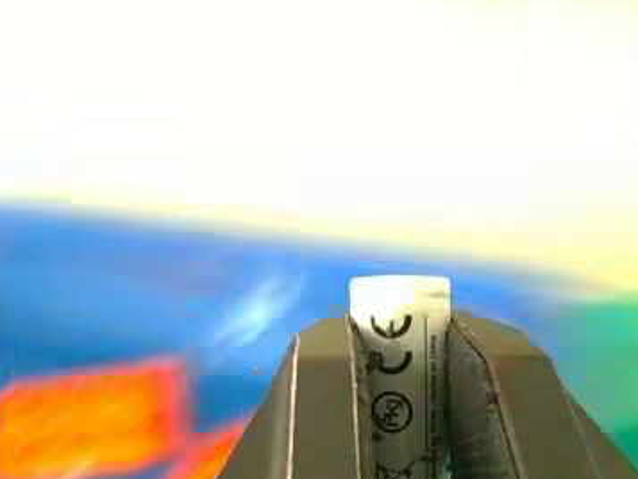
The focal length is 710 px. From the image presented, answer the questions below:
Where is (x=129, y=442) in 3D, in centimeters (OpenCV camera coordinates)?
(-5.4, 5.7, 19.4)

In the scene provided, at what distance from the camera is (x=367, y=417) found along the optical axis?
0.071 m

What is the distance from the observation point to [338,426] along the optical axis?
6.7cm

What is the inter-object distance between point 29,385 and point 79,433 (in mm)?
24

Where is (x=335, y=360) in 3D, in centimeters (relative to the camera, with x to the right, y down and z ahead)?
(0.2, 1.4, 7.9)

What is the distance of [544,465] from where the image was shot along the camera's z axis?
6.2 cm

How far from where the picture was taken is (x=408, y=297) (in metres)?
0.091

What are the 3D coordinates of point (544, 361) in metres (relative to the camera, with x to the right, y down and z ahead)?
(0.024, 0.013, 0.076)

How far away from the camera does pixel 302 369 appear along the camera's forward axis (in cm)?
7.7

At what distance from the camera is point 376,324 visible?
91 millimetres

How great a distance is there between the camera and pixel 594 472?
63 mm

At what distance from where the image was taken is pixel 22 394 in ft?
0.680

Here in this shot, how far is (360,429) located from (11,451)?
0.557 feet

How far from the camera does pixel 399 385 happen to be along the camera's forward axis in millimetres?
89

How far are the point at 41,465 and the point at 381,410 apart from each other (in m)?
0.146
